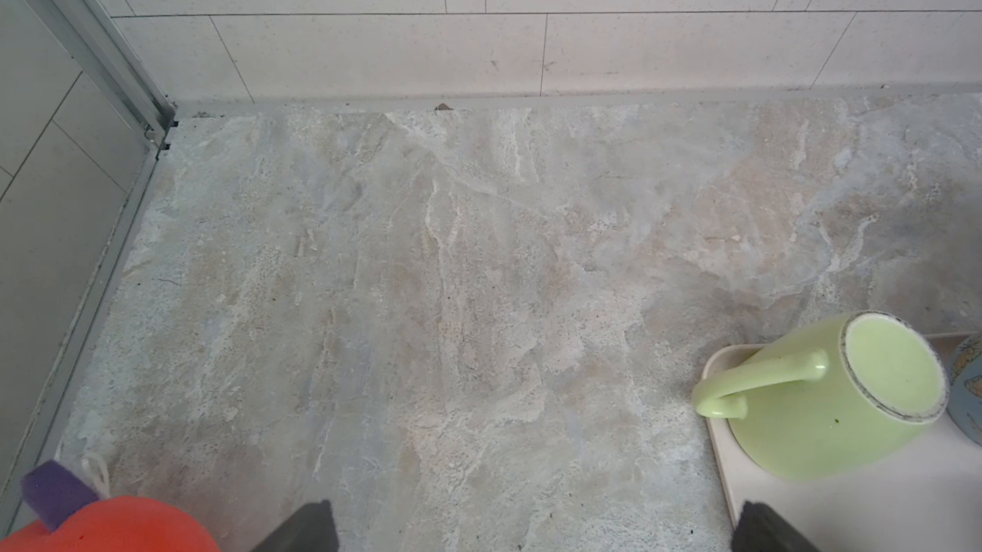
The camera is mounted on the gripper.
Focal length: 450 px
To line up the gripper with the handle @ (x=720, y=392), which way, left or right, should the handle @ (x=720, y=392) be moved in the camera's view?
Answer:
left
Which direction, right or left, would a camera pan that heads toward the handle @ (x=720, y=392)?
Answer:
right
